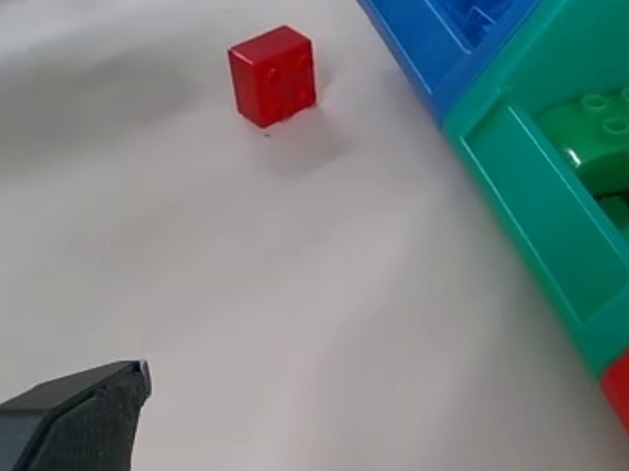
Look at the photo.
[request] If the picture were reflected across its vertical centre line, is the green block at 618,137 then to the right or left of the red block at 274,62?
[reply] left
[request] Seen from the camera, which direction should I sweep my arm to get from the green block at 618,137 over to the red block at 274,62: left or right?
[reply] left
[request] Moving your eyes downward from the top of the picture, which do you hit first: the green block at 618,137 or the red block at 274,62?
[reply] the red block
